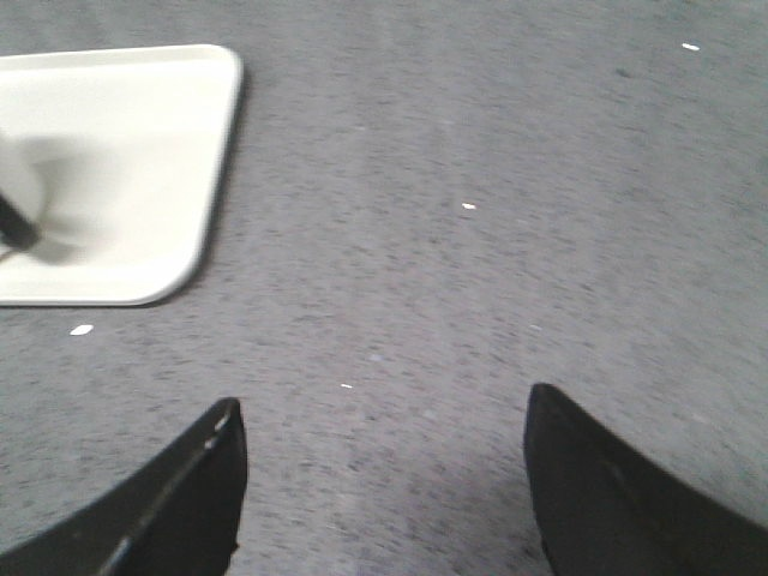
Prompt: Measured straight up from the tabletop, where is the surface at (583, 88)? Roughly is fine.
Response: 0 cm

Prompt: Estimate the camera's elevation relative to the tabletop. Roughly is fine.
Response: 27 cm

